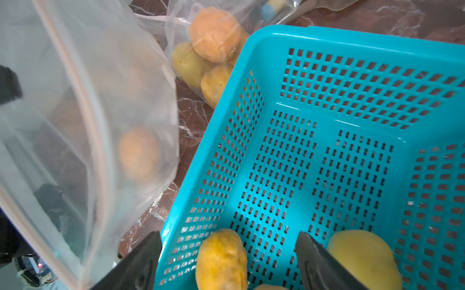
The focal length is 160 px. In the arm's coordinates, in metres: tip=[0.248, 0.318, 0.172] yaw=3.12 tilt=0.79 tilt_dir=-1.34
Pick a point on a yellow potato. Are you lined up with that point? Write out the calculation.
Yellow potato: pixel (221, 261)
Spot straight below the gripper: (254, 215)
Offset right in the picture ≈ -0.033 m
Offset up in the picture ≈ -0.042 m
Picture right, in the arm's axes = (cos(yaw), sin(yaw)) = (cos(3.12), sin(3.12)) = (-1.000, 0.022)
Picture up, in the arm's axes = (-sin(yaw), cos(yaw)) = (-0.022, -1.000)
Move = offset right × picture right + offset up × picture up = -0.033 × (-1.000, 0.022) + (-0.042) × (-0.022, -1.000) = (0.034, 0.041) m
New position = tip + move = (0.248, 0.318) + (0.034, 0.041) = (0.282, 0.359) m
Distance to move = √(0.034² + 0.041²) = 0.053 m
Lined up (within 0.02 m)? 0.053 ≥ 0.02, so no
